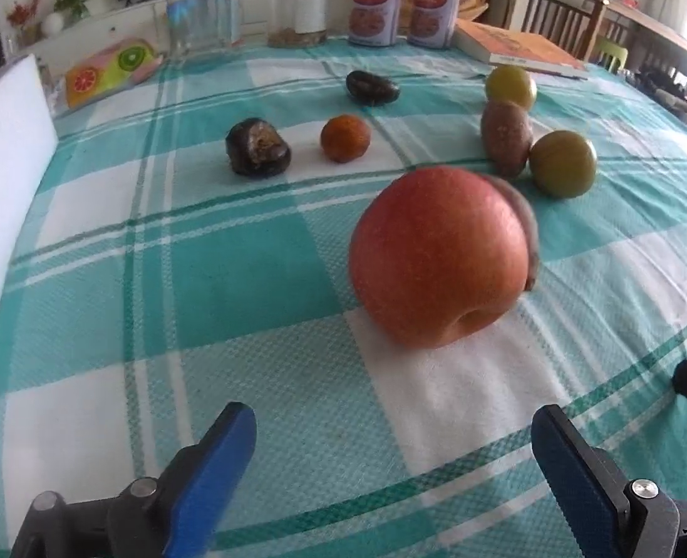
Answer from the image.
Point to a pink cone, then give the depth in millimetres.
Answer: not in this picture
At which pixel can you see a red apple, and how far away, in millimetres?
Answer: column 437, row 257, 119 millimetres
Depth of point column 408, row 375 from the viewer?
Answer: 149 millimetres
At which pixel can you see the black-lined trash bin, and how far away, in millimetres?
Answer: not in view
